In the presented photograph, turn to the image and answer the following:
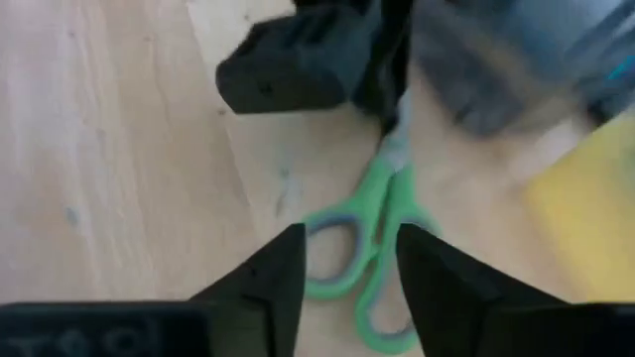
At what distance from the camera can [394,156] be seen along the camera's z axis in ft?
0.650

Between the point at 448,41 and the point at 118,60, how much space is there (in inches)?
8.16

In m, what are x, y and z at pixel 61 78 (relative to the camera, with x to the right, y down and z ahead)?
(-0.132, -0.050, 0.161)

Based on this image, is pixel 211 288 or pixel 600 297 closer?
pixel 211 288

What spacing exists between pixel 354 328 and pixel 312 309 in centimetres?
2.2

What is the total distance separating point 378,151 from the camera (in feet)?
0.656

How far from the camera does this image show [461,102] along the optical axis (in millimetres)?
218

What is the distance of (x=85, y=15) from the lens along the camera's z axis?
0.182 metres

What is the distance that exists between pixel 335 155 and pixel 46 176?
14.0 centimetres

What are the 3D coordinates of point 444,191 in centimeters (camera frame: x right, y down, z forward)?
(7.9, 0.9, 20.2)

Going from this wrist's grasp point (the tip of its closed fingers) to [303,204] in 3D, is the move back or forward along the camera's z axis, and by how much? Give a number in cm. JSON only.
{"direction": "forward", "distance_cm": 6.0}

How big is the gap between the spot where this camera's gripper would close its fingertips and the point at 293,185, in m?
0.069

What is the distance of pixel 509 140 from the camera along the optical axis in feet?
0.788

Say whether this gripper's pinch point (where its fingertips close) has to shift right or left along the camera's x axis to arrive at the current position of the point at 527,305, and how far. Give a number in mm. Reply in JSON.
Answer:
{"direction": "right", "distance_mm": 26}

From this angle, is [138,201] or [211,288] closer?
[211,288]

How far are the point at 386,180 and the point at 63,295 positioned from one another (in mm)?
159

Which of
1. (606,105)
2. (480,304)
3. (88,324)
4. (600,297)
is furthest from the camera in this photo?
(606,105)

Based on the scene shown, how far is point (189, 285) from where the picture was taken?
0.449ft

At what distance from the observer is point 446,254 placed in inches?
3.12

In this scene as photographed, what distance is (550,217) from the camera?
201 mm

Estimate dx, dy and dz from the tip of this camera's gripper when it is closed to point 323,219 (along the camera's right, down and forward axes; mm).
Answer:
(-8, 4, 59)

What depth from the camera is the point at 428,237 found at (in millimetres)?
92

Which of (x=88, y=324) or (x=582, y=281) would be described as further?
(x=582, y=281)

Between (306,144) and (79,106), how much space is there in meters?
0.117

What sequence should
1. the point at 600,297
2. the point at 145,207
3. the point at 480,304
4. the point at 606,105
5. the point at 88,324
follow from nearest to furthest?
1. the point at 88,324
2. the point at 480,304
3. the point at 145,207
4. the point at 600,297
5. the point at 606,105

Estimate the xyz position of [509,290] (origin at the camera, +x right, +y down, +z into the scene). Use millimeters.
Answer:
(37, 22, 62)

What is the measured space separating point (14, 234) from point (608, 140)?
0.908ft
